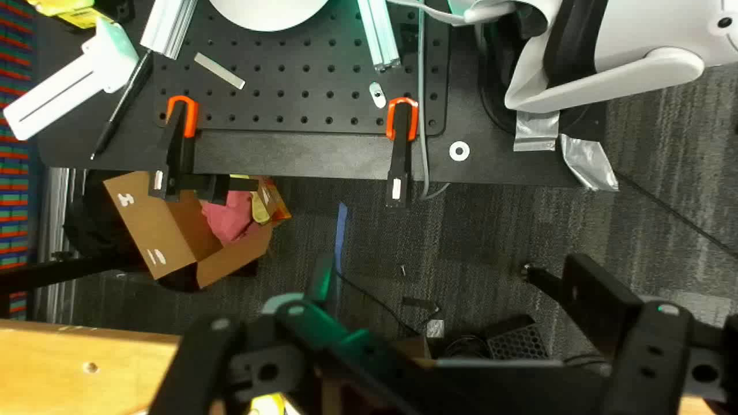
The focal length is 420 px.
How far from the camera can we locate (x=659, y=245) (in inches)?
44.20

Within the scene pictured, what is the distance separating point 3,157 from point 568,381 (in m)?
1.425

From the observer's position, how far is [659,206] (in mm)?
1116

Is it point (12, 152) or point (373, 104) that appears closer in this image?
point (373, 104)

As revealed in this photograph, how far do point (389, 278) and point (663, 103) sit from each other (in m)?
0.864

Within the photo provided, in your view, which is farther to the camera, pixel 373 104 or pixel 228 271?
pixel 228 271

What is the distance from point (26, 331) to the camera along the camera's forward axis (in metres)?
0.342

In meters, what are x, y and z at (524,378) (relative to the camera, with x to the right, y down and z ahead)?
(0.034, 0.037, 0.092)

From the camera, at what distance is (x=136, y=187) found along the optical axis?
1074 millimetres

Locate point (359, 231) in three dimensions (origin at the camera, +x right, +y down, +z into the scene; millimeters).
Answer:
(-34, 62, 1235)

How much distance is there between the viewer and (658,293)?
1132 mm

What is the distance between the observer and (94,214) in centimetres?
118.6

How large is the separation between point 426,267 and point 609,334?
1094 mm

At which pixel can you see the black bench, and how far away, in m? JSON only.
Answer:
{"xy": [289, 152], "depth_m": 0.443}

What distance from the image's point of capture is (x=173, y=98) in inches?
17.10

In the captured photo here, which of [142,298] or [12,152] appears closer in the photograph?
[12,152]

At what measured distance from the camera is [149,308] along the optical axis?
136.3 cm

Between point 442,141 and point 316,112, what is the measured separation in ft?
0.428
